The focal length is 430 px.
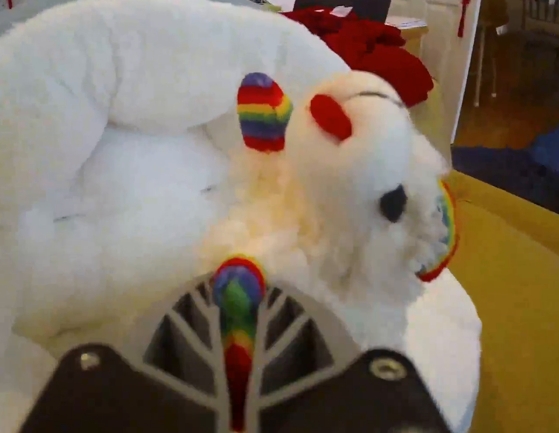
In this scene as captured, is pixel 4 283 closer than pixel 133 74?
Yes

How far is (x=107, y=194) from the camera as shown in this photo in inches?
14.51

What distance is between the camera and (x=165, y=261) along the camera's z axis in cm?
39.4

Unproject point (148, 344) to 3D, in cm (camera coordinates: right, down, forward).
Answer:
(-2.7, 2.8, 8.9)

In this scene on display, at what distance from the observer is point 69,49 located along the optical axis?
21.6cm

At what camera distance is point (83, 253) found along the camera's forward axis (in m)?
0.361

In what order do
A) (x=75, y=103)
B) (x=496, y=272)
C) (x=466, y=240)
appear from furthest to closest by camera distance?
(x=466, y=240) > (x=496, y=272) > (x=75, y=103)

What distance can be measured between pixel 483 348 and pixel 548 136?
2.583 m

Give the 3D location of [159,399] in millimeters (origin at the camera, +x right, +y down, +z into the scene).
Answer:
(-21, 32, 74)

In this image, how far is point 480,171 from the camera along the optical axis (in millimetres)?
2184

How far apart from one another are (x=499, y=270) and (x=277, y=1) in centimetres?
163.1

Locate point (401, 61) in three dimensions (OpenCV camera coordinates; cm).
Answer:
(21.7, -26.6, 71.8)

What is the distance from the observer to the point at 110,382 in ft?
0.251

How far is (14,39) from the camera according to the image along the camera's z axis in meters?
0.196

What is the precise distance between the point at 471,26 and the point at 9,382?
2583 mm

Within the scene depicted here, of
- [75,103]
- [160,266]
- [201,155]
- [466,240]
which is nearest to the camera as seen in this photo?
[75,103]

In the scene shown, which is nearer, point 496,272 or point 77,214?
point 77,214

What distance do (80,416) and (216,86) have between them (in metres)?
0.277

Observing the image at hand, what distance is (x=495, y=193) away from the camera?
2.950 ft

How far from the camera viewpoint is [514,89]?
131.69 inches

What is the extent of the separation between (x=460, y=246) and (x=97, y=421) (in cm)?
67.7

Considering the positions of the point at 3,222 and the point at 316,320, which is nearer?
the point at 316,320

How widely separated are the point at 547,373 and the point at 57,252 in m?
0.526
